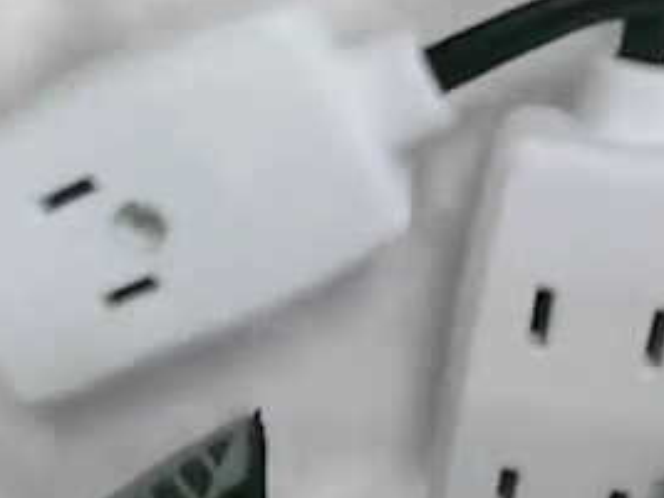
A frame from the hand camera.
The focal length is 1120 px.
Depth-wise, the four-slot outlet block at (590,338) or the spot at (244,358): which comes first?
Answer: The four-slot outlet block at (590,338).
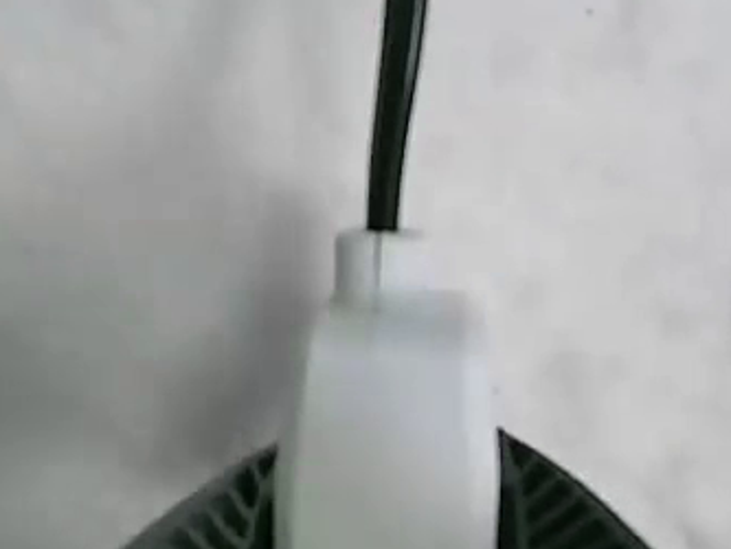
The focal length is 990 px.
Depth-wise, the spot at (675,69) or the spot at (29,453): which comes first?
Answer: The spot at (675,69).
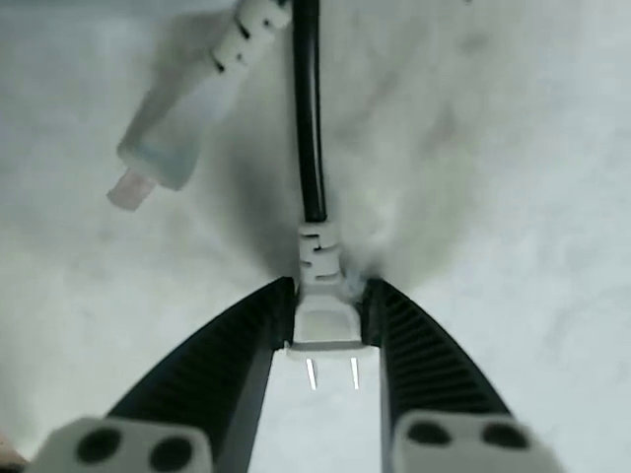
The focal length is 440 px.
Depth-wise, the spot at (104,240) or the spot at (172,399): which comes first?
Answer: The spot at (172,399).
